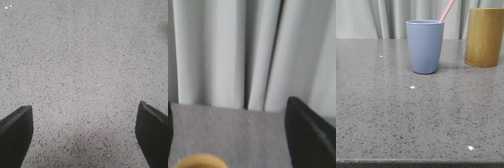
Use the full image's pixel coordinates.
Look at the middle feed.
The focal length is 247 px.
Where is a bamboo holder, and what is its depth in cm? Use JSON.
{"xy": [199, 164], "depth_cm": 35.9}
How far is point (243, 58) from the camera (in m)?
0.62
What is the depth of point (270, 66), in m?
0.62
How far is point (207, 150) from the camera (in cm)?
54.2
